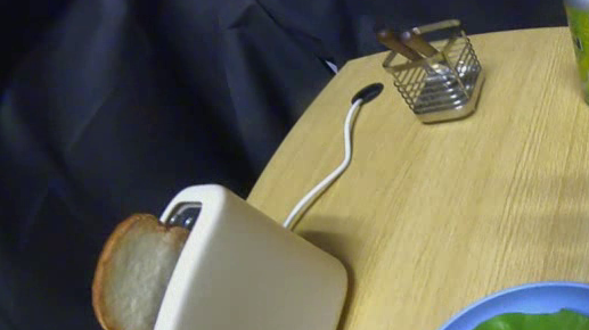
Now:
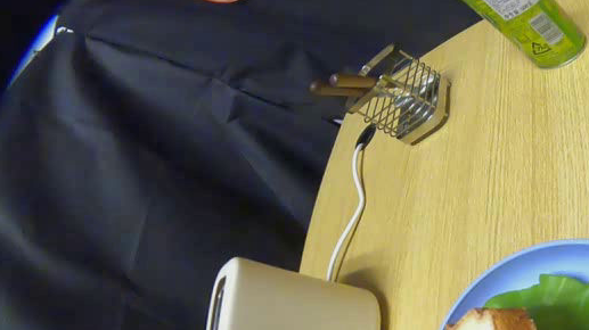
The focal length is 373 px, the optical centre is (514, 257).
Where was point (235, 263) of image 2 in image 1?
[216, 192]
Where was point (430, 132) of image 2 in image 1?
[451, 119]
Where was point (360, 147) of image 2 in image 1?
[359, 102]
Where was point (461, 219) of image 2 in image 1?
[466, 222]
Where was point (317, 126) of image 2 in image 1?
[307, 62]
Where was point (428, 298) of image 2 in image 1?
[410, 290]
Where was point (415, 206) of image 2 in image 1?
[412, 190]
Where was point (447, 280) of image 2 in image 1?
[438, 278]
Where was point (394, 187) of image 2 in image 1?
[392, 159]
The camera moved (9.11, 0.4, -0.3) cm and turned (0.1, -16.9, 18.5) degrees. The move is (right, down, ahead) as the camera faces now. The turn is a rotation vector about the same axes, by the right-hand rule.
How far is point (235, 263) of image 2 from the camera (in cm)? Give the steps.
Match in image 1: (216, 192)
Lens distortion: too large to triangulate
Depth by eye ≈ 23.7 cm
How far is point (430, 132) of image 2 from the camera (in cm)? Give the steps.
Match in image 1: (451, 119)
Lens distortion: too large to triangulate
Depth by eye ≈ 41.4 cm
